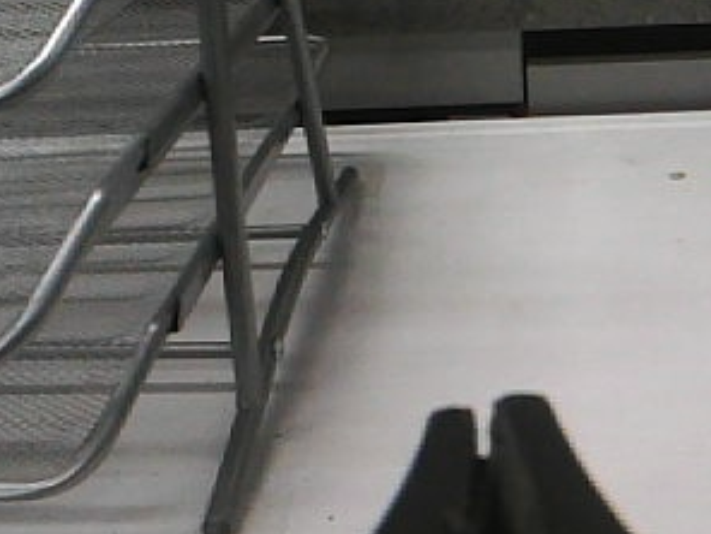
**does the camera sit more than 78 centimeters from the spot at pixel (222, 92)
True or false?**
False

